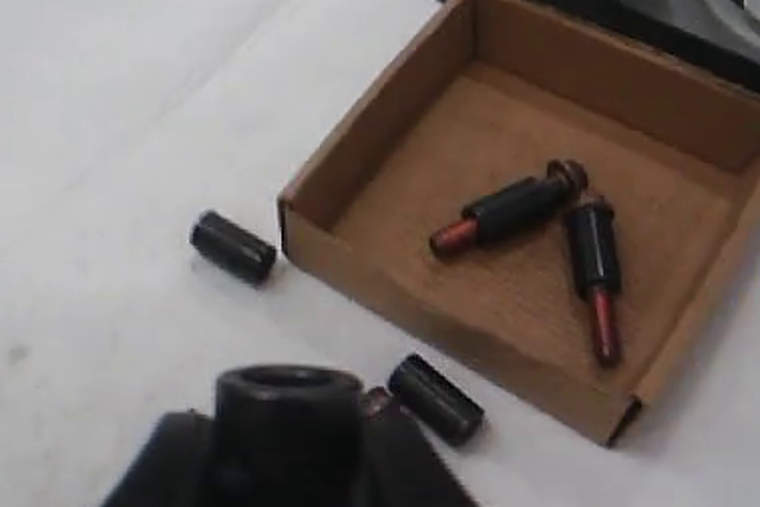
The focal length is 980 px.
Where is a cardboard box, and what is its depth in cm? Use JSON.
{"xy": [509, 87], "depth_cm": 46.6}
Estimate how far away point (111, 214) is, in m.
0.435
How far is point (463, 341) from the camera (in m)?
0.370
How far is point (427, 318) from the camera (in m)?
0.373
